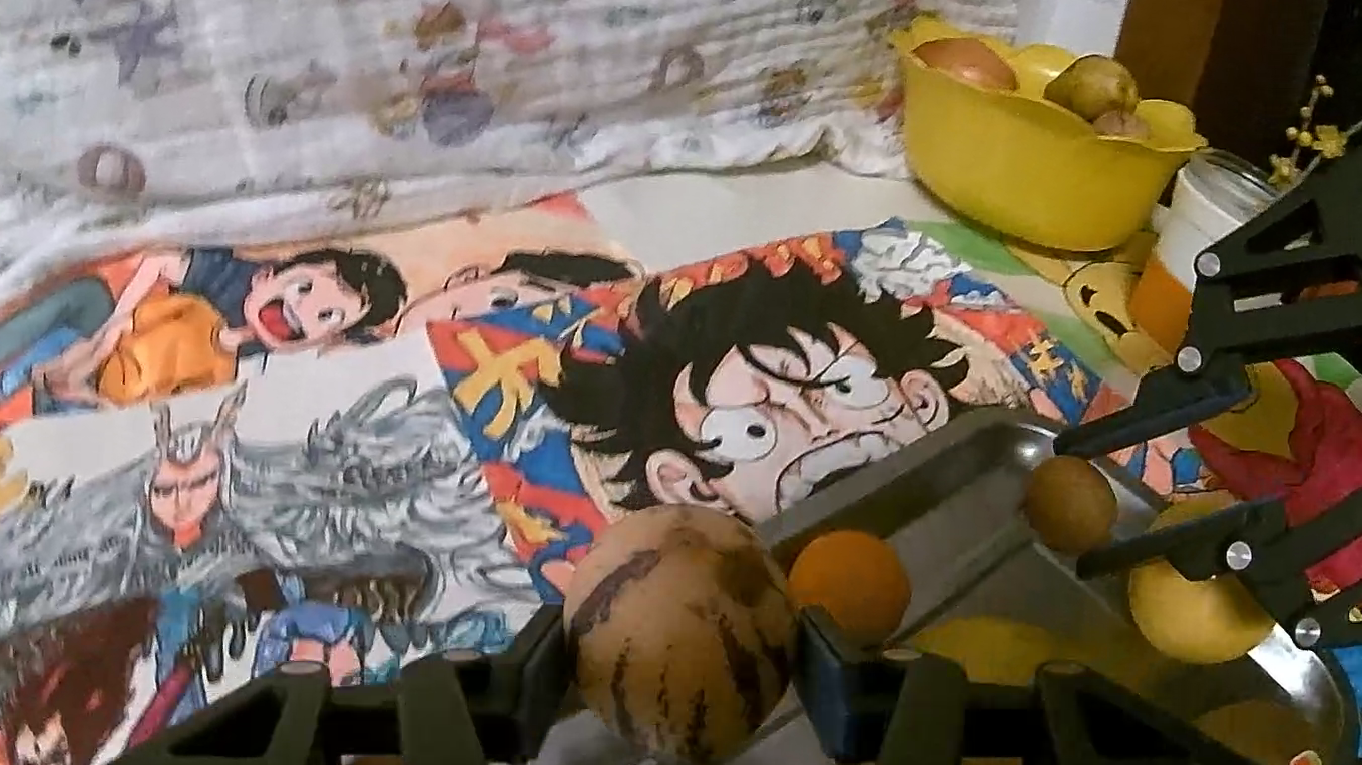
Operator: Suppose the yellow bowl at (x=1026, y=169) gets bumped leftward in the photo. Does that move it toward the centre?
A) no
B) yes
Robot: B) yes
Operator: If this picture were projected onto a screen, which side would the yellow bowl at (x=1026, y=169) be on for the audience in front: right or left?
A) right
B) left
Robot: A) right
